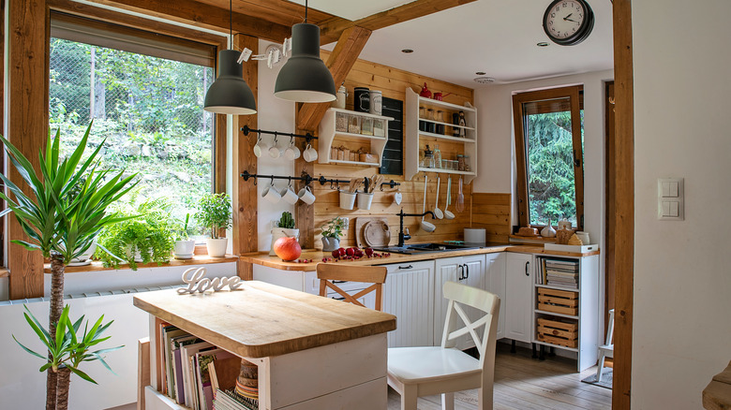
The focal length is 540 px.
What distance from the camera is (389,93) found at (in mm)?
4625

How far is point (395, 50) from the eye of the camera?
13.5 feet

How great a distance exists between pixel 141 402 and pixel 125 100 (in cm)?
185

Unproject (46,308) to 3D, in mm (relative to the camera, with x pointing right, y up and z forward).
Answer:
(-1653, -536, 2791)

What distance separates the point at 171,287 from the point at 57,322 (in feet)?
2.88

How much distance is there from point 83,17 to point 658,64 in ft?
9.86

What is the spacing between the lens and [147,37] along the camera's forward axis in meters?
3.39

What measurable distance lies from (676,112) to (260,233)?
2.66 metres

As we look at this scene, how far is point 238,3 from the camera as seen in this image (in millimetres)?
3352

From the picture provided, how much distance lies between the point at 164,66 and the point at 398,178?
7.03 feet

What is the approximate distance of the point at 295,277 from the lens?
130 inches

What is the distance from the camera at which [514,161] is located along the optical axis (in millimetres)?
5207

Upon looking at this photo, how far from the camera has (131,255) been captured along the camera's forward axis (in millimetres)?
3127

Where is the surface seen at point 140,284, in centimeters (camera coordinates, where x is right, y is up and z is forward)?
(-134, -47, 321)

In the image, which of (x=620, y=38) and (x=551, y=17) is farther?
(x=551, y=17)

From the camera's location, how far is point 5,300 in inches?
109

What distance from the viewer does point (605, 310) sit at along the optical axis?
4594mm

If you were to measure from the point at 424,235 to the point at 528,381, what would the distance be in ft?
5.25

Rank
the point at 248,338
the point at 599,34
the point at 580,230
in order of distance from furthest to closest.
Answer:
the point at 580,230
the point at 599,34
the point at 248,338

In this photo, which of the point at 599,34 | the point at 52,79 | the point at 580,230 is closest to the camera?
the point at 52,79

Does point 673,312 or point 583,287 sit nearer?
point 673,312

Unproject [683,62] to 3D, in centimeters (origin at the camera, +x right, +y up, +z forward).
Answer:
(116, 52, 197)

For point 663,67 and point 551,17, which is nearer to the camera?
point 663,67
